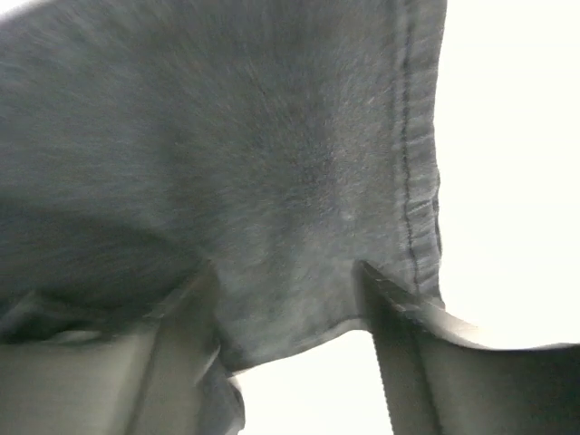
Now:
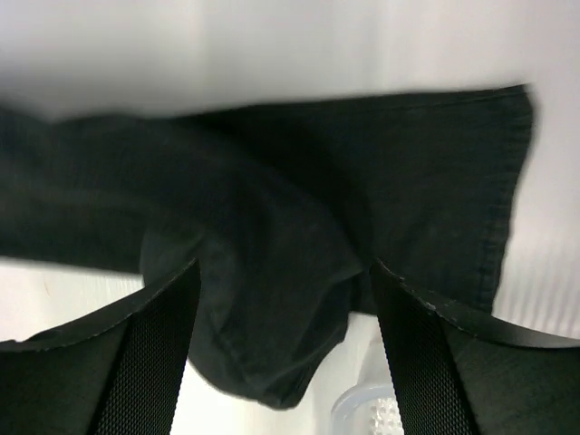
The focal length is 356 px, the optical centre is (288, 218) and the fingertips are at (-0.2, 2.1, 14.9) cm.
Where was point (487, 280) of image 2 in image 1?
[422, 263]
